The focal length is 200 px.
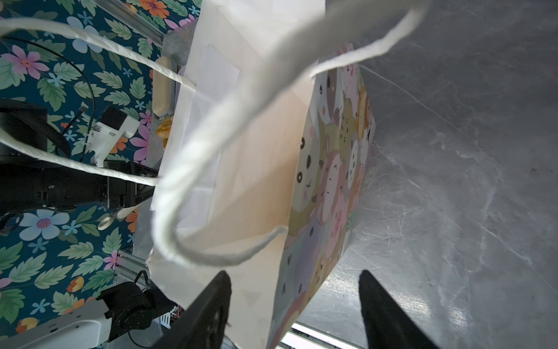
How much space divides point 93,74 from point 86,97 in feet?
0.238

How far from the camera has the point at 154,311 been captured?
42.3 centimetres

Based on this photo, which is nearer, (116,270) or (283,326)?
(283,326)

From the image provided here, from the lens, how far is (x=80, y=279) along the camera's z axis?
580 millimetres

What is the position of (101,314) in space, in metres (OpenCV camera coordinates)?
(-0.346, 0.249, 0.356)

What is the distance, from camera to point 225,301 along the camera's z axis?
86mm

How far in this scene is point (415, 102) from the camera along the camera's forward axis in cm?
31.9

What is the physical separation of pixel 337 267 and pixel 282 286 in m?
0.269

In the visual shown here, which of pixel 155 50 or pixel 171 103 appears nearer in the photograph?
pixel 171 103

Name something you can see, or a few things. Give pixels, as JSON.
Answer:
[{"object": "cord handle", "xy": [241, 121]}]

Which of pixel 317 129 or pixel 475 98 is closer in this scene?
pixel 317 129

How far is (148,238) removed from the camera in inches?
23.45

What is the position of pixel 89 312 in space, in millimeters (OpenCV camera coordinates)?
(-366, 244, 354)

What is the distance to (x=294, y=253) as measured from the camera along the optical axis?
0.376ft

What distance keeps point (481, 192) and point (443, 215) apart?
56 mm

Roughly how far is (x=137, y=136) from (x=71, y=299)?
0.490m

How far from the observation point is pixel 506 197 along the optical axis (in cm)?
25.7

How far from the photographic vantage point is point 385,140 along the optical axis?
333mm
